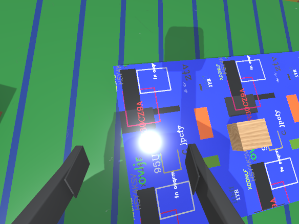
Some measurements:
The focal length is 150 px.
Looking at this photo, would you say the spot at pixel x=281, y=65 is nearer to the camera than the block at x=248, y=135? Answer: No.
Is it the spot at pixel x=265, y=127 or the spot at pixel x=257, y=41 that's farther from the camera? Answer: spot at pixel x=257, y=41
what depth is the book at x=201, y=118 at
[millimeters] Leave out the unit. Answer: 153
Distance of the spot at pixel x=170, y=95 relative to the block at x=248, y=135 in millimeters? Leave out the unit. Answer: 86
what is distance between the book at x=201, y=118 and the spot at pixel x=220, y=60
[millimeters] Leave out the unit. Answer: 76
